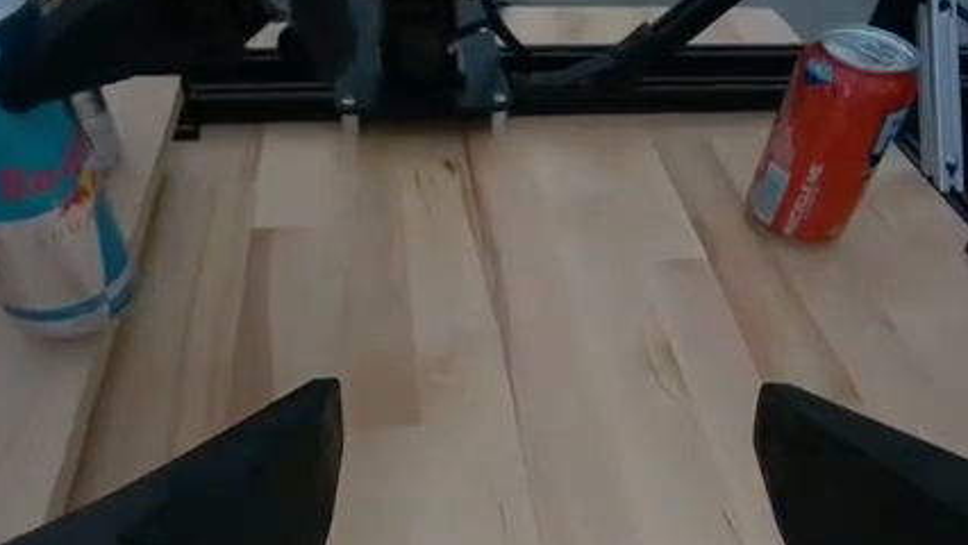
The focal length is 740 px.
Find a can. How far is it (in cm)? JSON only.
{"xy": [853, 76], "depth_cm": 39.1}
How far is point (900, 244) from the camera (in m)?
0.478
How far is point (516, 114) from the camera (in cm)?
55.5
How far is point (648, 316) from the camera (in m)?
0.418
